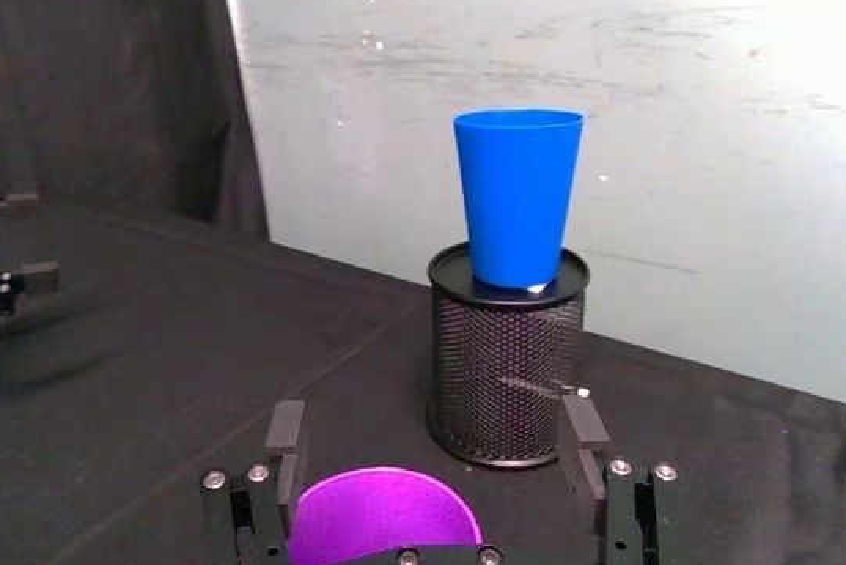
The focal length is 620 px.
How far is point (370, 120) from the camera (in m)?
0.903
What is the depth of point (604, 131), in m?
0.682
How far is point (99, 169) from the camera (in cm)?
88.8
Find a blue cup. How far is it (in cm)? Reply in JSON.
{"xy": [516, 155], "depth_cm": 28.2}
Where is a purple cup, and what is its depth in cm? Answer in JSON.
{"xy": [368, 510], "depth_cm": 21.0}
